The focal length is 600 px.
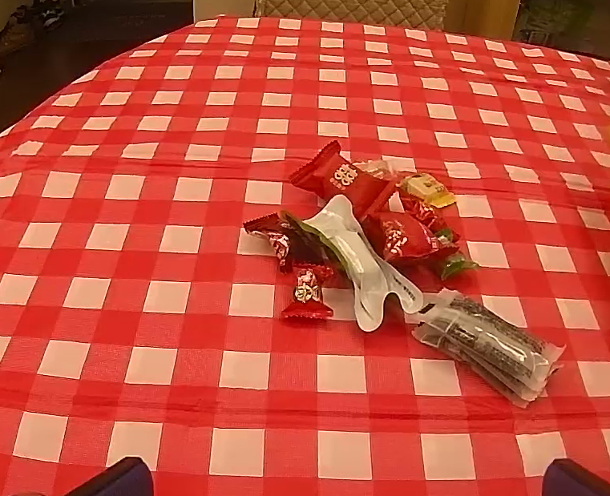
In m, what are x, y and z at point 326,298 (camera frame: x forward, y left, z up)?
(0.379, -0.014, -0.032)

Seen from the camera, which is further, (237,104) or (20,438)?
(237,104)

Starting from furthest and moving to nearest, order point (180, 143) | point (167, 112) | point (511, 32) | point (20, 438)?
point (511, 32)
point (167, 112)
point (180, 143)
point (20, 438)

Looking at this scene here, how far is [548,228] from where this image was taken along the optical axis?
44.6cm

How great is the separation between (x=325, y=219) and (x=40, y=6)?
2952 millimetres

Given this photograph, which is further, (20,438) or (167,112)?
(167,112)

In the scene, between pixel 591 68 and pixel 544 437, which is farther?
pixel 591 68

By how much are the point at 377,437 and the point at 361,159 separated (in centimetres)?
26.4

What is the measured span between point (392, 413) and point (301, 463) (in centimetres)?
5.9

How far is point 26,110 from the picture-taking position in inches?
83.13

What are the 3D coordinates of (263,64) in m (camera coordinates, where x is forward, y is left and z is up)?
(0.638, 0.047, 0.203)

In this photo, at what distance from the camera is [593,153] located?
551 mm

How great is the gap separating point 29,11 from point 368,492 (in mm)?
3051

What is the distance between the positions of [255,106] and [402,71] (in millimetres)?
181

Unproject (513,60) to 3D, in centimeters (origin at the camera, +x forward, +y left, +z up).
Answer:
(71.2, -26.2, 24.7)

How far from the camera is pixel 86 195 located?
449 millimetres

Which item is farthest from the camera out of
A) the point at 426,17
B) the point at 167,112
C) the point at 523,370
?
the point at 426,17

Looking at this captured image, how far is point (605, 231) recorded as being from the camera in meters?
0.449

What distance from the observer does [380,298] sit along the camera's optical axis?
0.348 m

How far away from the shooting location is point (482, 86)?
62.7cm

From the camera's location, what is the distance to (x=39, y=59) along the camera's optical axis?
246.3cm

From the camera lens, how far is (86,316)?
0.359m

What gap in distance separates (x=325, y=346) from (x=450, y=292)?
0.286 feet
